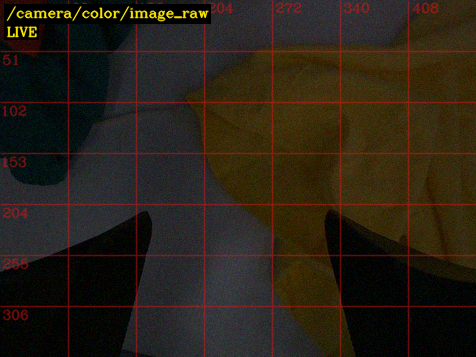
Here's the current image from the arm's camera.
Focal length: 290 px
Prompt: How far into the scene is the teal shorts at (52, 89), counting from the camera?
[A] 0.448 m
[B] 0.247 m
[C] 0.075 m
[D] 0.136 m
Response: [B]

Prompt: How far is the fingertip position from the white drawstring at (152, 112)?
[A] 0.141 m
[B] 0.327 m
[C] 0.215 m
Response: [C]

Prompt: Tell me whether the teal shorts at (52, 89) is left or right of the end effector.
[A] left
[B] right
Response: [A]

